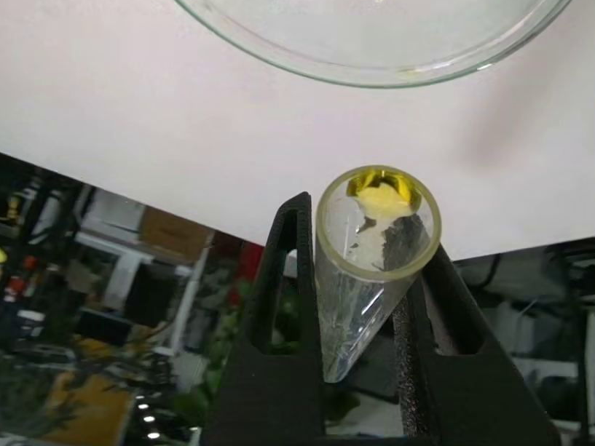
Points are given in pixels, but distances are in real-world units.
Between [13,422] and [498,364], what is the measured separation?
3260 mm

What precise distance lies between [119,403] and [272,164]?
2.975 meters

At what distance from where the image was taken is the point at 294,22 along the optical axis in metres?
0.123

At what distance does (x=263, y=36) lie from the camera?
12.1 cm

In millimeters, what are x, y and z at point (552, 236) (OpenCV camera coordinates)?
(152, 8, 275)

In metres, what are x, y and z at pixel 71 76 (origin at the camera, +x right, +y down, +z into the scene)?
(-0.123, -0.080, 0.259)

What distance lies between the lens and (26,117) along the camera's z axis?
338 mm

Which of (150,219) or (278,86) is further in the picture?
(150,219)

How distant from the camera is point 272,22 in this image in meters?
0.122

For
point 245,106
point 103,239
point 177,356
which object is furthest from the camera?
point 177,356

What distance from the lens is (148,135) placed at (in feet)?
1.003

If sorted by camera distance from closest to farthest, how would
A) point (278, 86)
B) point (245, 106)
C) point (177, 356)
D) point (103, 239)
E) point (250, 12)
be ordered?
point (250, 12), point (278, 86), point (245, 106), point (103, 239), point (177, 356)

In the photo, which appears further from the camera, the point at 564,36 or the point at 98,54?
the point at 98,54

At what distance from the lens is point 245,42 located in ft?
0.394

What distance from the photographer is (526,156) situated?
205mm

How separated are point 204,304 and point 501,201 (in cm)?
288.8

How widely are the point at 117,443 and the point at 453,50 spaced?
3247 millimetres

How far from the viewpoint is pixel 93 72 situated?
0.249 m

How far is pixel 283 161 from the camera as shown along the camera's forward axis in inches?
11.24

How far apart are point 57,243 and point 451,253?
1935 mm

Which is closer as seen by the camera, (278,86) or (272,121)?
(278,86)

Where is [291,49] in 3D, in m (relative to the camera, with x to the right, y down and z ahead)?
(-0.001, -0.045, 0.123)

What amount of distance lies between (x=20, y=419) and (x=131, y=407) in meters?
0.597
